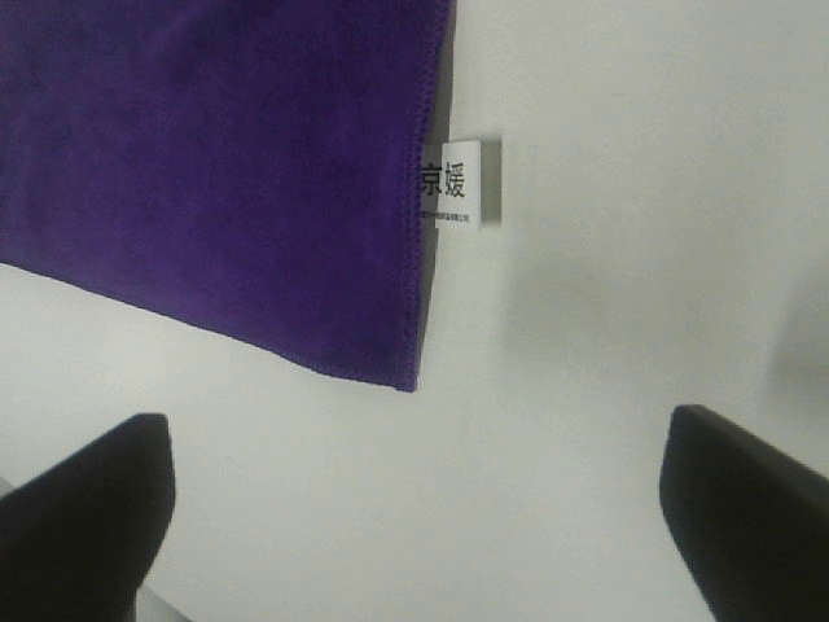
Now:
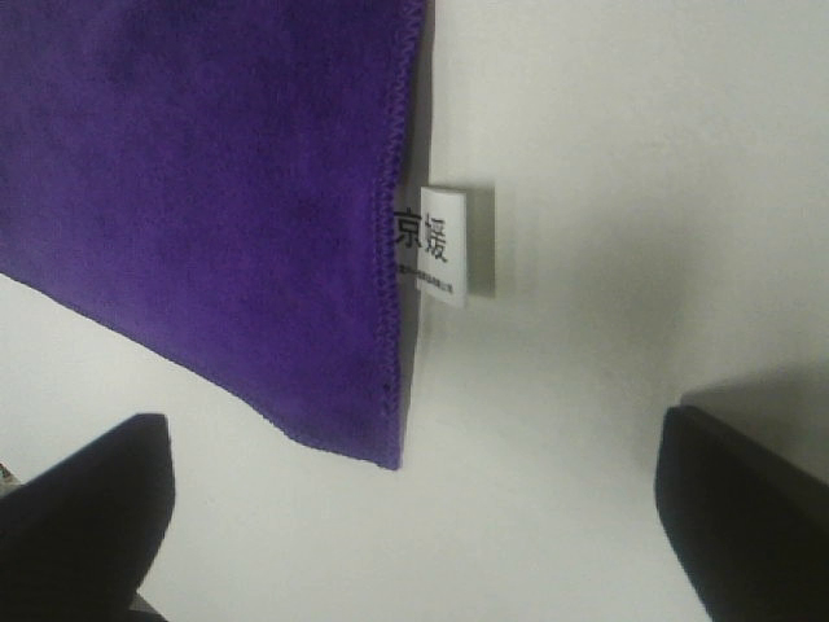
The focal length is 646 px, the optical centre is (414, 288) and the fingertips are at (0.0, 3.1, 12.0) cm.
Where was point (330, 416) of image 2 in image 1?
[356, 347]
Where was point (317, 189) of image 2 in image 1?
[354, 154]
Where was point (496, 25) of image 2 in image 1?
[505, 17]
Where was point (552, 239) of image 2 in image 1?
[552, 174]
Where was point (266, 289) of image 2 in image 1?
[300, 246]
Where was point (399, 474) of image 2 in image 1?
[415, 396]
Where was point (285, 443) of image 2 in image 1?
[308, 382]
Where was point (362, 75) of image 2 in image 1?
[397, 59]
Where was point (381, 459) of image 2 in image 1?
[399, 382]
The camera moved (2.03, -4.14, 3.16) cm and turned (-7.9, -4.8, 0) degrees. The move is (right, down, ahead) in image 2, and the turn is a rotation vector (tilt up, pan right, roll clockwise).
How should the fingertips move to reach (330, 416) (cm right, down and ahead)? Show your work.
Same point in image 1: (356, 347)
Lens distortion: small
With the camera's turn undone = (356, 347) rotated by (7.9, 4.8, 0) degrees = (410, 258)
Parallax in y = 258 − 416 = -158 px
Pixels from centre = 258 − 288 = -30 px
Depth = (focal length × move down − pixels from centre × move ahead) / parallax = (646 × (-4.14) − (-30) × 3.16) / (-158) = (-2674.44 − (-94.8)) / (-158) = -2579.64 / (-158) = 16.3 cm
Right of the camera = (x − centre x) × depth / focal length = (330 − 414) × 16.3 / 646 = -2.1 cm
Down from the camera = (y − centre y) × depth / focal length = (416 − 288) × 16.3 / 646 = 3.2 cm
Offset = (right, down, depth) − fingertips = (-2.1, 3.2, 16.3) − (0.0, 3.1, 12.0) = (-2.1, 0.1, 4.3) cm
If I closed now, would that point be between the fingertips? no
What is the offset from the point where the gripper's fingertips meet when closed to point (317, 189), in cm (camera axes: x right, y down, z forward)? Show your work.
Same point in image 1: (354, 154)
Lens distortion: small
With the camera's turn undone = (354, 154) rotated by (7.9, 4.8, 0) degrees = (407, 59)
Parallax in y = 59 − 189 = -130 px
Pixels from centre = 59 − 288 = -229 px
Depth = (focal length × move down − pixels from centre × move ahead) / parallax = (646 × (-4.14) − (-229) × 3.16) / (-130) = (-2674.44 − (-723.64)) / (-130) = -1950.8 / (-130) = 15.0 cm
Right of the camera = (x − centre x) × depth / focal length = (317 − 414) × 15.0 / 646 = -2.3 cm
Down from the camera = (y − centre y) × depth / focal length = (189 − 288) × 15.0 / 646 = -2.3 cm
Offset = (right, down, depth) − fingertips = (-2.3, -2.3, 15.0) − (0.0, 3.1, 12.0) = (-2.3, -5.4, 3.0) cm
If I closed now, would that point be between the fingertips? no
